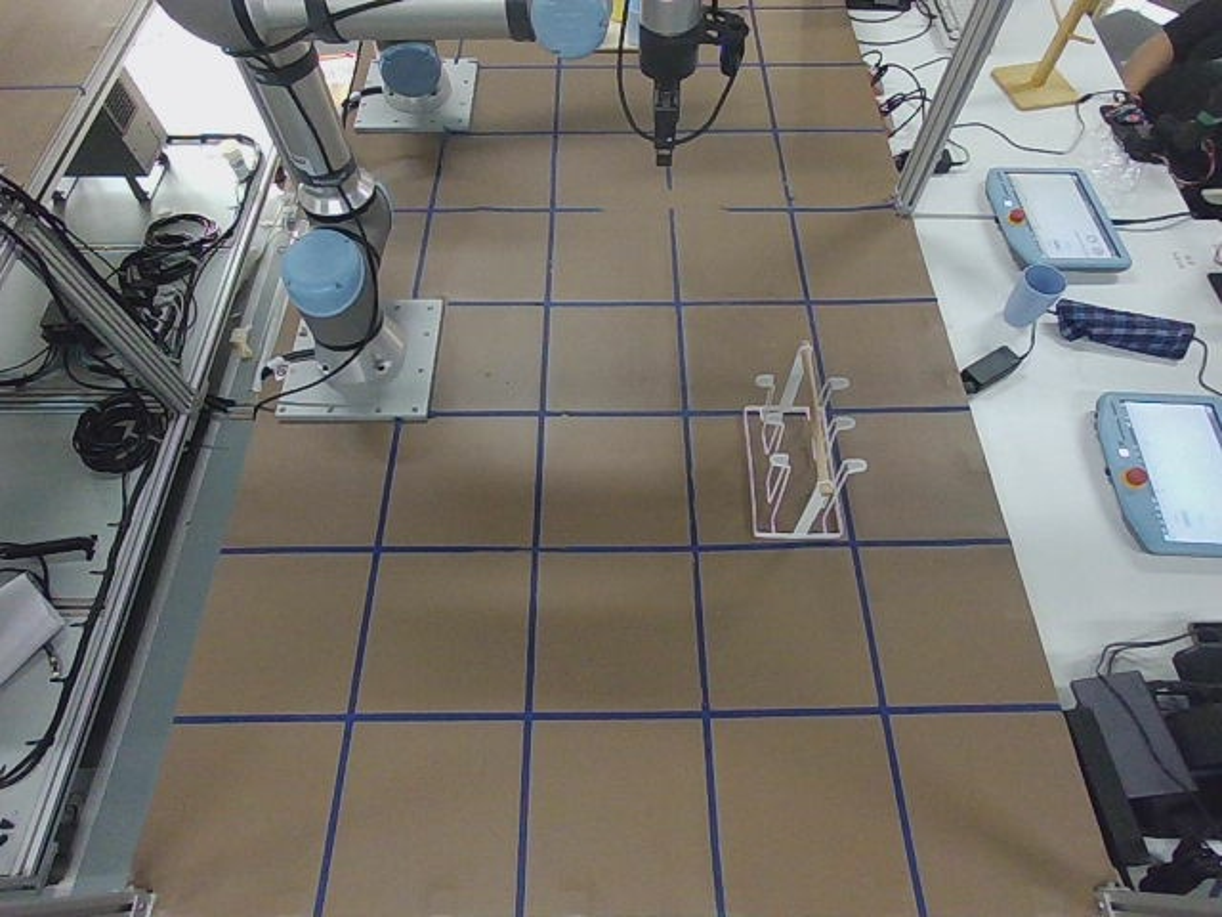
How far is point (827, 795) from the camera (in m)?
0.893
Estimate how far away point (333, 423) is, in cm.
117.3
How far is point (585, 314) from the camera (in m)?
1.287
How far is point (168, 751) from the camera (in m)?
0.924
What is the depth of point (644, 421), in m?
1.176
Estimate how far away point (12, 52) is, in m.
1.631
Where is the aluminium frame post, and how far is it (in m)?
(980, 37), 1.101 m
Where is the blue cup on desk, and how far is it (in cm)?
(1037, 285), 130.1 cm
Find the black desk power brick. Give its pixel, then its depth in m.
(995, 363), 1.292 m
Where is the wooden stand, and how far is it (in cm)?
(1028, 86), 171.1 cm
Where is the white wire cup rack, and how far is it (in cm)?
(797, 480), 111.5 cm
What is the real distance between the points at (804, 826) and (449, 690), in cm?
48.9
